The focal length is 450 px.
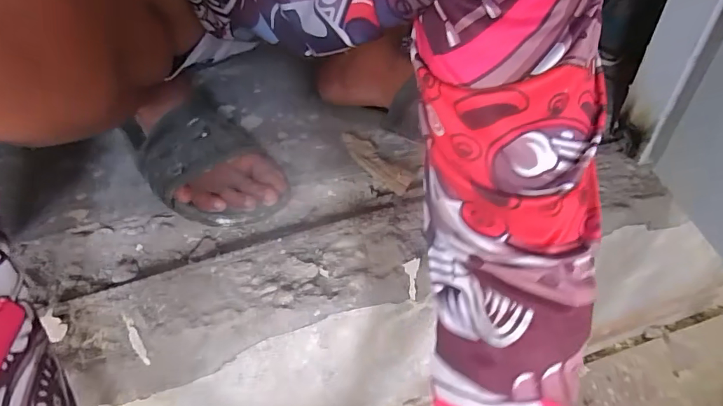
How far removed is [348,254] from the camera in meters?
0.463

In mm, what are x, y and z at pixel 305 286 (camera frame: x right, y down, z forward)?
(-54, 80, 432)

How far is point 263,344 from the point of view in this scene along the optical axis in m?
0.408

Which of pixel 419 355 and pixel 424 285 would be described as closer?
pixel 424 285

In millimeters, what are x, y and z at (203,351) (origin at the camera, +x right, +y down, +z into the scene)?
(-142, 133, 405)

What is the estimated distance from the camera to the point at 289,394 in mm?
473

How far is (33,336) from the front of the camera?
291 millimetres

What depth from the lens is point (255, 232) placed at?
48.6 centimetres

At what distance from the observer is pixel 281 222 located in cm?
49.3

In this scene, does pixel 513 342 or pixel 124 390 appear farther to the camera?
pixel 124 390

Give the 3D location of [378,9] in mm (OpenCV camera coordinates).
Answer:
(9, -106, 241)

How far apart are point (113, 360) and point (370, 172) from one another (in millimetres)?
319

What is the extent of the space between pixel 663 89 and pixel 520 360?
413 millimetres

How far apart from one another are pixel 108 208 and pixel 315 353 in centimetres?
28.3

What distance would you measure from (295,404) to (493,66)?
0.421m

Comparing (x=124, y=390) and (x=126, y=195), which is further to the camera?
(x=126, y=195)

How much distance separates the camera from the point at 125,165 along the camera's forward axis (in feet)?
1.809

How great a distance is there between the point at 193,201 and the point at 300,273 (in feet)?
0.445

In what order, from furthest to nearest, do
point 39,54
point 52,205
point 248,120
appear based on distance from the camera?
point 248,120 > point 52,205 > point 39,54

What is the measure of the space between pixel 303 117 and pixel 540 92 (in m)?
0.467

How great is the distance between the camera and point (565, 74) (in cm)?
20.6

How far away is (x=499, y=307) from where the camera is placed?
0.822ft

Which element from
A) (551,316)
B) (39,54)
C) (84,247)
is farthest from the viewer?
(84,247)
